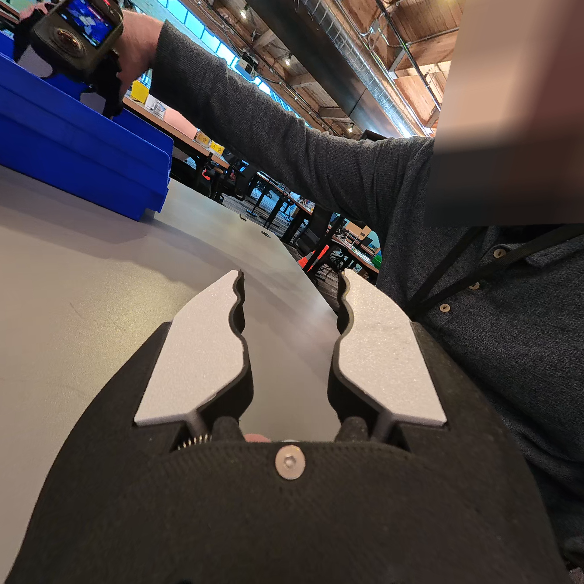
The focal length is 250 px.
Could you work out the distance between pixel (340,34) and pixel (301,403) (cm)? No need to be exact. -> About 438 cm.
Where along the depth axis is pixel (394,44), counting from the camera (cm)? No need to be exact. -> About 347 cm.
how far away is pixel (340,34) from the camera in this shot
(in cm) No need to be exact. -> About 304 cm.
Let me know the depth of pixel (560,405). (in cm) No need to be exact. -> About 24 cm.
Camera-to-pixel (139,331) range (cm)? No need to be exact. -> About 19 cm.
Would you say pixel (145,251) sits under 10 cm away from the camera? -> No.
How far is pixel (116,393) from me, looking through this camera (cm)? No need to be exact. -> About 7 cm.
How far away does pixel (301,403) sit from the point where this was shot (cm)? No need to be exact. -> About 23 cm.
